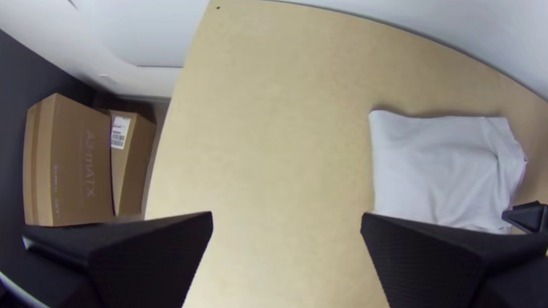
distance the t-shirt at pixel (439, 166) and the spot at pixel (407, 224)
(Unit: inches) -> Approximately 12.0 inches.
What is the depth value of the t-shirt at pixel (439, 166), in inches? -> Approximately 12.2 inches.
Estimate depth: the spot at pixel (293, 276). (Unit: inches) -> Approximately 13.0 inches.
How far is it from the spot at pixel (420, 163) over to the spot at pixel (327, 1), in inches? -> Approximately 12.4 inches.
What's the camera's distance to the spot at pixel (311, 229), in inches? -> Approximately 13.4 inches.
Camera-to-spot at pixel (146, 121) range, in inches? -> Approximately 47.1 inches.
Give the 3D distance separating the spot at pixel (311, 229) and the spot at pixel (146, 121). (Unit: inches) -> Approximately 45.3 inches.
